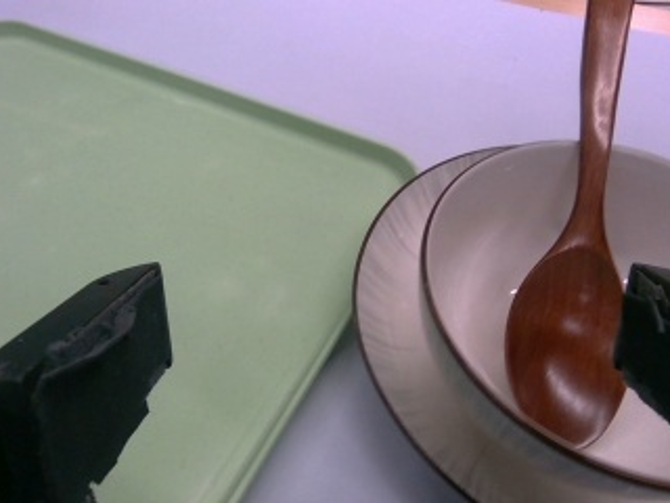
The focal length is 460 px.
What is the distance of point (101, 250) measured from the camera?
0.232m

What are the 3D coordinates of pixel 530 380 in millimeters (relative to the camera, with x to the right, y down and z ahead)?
(64, 42, 147)

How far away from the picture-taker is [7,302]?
0.216m

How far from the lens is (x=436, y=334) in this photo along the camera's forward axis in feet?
0.408

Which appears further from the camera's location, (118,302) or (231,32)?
(231,32)

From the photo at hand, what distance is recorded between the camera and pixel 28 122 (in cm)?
29.8

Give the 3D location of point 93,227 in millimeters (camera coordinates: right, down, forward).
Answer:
(-126, -13, 241)

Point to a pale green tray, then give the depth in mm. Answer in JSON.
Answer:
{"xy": [118, 179], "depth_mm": 263}

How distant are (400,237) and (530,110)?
0.158 meters

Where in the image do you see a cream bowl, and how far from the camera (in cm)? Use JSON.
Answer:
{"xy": [493, 242], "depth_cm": 17.4}

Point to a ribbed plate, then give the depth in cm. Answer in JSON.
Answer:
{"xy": [394, 292], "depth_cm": 19.7}

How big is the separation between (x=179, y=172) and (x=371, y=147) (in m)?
0.112

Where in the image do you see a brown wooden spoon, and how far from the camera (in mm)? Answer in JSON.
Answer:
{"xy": [572, 336], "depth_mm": 148}

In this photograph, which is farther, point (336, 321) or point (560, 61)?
point (560, 61)

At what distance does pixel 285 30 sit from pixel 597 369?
1.103 ft

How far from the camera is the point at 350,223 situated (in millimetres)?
237

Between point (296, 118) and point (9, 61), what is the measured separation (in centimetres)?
23.6

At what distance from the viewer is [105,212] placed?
24.8 cm

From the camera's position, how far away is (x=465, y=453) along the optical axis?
0.469 feet

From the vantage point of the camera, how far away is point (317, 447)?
0.570ft

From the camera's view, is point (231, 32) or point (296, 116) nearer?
point (296, 116)
